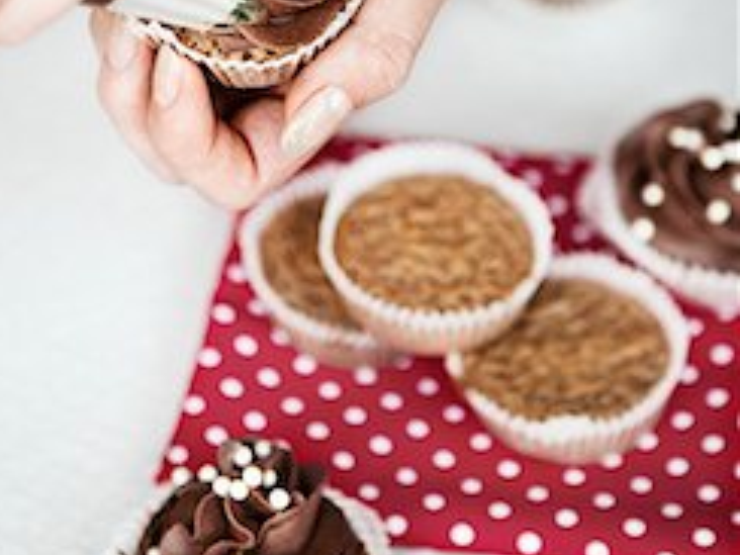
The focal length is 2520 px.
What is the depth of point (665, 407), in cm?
70.7
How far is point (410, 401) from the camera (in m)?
0.71
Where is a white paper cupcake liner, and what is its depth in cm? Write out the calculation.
Position in the image: (574, 426)
Edge pixels: (532, 453), (659, 289)
Span in pixels = sqrt((659 - 532)**2 + (453 - 289)**2) = 207 px
Physical span ~ 5.7 cm
Distance from the camera = focal length * physical span / span in pixels = 2520 * 5.7 / 207 = 69.4 cm
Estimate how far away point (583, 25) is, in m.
0.84
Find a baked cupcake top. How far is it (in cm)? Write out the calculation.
Position in the image: (571, 356)
Edge pixels: (459, 377), (665, 335)
Span in pixels = sqrt((665 - 459)**2 + (377 - 335)**2) = 210 px
Physical span ~ 6.0 cm
Distance from the camera = focal length * physical span / span in pixels = 2520 * 6.0 / 210 = 72.0 cm
